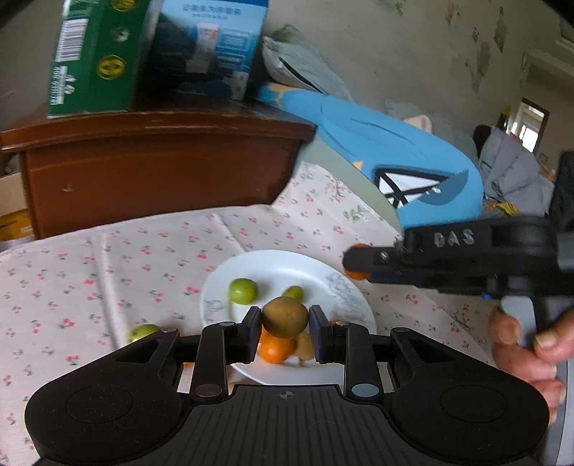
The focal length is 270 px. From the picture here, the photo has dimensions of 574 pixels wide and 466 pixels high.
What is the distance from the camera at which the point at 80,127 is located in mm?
220

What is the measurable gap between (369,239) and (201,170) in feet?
0.892

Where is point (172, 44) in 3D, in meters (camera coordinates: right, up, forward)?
(-0.244, 0.429, 0.405)

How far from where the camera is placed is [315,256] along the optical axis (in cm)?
41.3

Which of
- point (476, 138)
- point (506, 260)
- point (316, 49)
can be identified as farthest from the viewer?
point (476, 138)

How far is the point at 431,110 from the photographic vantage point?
1.138 metres

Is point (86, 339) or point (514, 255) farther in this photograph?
point (86, 339)

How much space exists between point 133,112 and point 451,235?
340 mm

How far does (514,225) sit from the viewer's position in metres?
0.086

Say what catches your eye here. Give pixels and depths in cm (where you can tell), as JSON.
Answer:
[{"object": "cherry-print cloth", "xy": [126, 265], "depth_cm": 28.6}, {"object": "white plate", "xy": [273, 272], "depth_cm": 34.8}, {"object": "brown wooden cabinet", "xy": [158, 165], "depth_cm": 33.0}, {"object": "blue cushion", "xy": [395, 165], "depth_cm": 33.5}, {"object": "brown kiwi", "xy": [285, 317], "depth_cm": 14.5}, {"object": "orange", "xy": [356, 275]}]

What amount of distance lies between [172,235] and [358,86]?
2.955 ft

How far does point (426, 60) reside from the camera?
950 mm

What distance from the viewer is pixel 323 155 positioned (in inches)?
17.21

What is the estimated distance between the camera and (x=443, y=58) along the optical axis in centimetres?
99.8

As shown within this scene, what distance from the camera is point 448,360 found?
0.069 metres

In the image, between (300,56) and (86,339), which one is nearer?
(86,339)

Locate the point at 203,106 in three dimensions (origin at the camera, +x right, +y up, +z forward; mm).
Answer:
(-132, 221, 362)

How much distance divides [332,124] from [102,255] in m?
0.399
